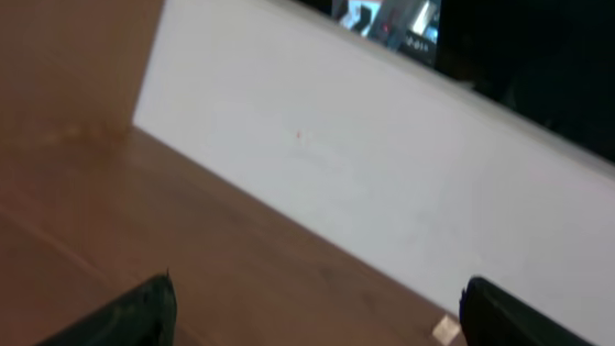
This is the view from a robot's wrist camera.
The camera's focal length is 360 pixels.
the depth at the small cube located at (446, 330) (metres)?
0.590 metres
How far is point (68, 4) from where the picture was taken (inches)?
20.8 inches
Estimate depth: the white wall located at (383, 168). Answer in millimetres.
651 millimetres
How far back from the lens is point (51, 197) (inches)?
20.1 inches
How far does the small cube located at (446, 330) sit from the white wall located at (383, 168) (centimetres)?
29.3 centimetres
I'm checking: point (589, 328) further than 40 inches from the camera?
no
